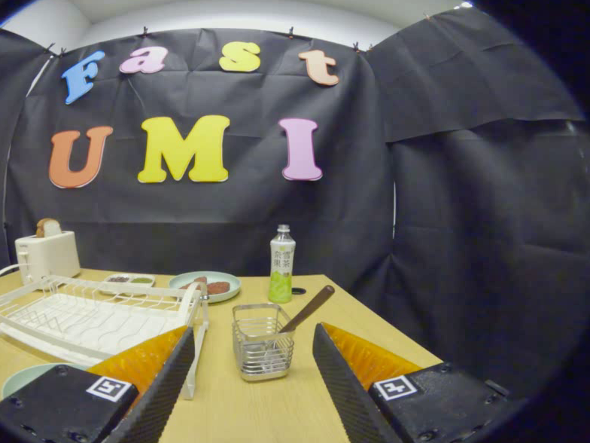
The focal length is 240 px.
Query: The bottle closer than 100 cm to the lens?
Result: yes
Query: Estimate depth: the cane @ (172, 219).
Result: I can't find the cane in this picture.
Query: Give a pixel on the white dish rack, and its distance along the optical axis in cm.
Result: (91, 313), 32.4 cm
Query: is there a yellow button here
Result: no
